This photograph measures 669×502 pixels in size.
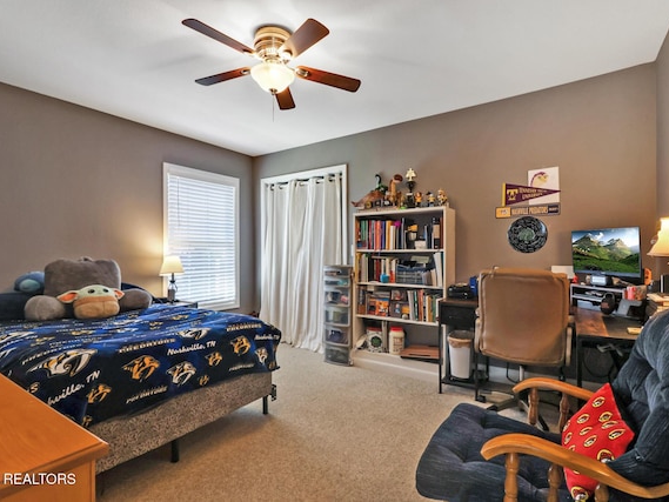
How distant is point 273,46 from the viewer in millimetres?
2264

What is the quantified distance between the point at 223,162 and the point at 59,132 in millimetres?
1789

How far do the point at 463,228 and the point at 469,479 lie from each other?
103 inches

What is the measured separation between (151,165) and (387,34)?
2.96 m

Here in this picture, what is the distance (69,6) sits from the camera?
2.07 metres

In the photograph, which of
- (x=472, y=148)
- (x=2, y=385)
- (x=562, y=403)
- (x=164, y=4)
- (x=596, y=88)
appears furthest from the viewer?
(x=472, y=148)

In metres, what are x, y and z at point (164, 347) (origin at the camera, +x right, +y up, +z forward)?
(-0.96, -0.54, 2.03)

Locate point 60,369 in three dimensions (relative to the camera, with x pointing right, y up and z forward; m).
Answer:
(-1.24, -0.54, 1.66)

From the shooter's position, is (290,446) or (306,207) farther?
(306,207)

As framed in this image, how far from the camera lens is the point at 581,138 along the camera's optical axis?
9.35 ft

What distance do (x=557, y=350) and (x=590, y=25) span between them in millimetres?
2034

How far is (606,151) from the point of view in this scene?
2.75 metres

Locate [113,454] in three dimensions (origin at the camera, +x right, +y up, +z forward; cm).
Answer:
(-108, -100, 178)

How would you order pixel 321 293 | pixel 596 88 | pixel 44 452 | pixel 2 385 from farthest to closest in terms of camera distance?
1. pixel 321 293
2. pixel 596 88
3. pixel 2 385
4. pixel 44 452

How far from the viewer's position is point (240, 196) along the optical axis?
4990 millimetres

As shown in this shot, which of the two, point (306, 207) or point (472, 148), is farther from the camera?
point (306, 207)

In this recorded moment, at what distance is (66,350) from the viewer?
1.78 meters

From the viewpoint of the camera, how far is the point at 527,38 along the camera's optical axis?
227 centimetres

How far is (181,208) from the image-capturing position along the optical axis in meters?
4.31

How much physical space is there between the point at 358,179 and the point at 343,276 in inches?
46.1

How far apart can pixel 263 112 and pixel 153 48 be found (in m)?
1.18

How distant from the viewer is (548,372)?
2.96 meters

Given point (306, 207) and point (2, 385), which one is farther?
point (306, 207)
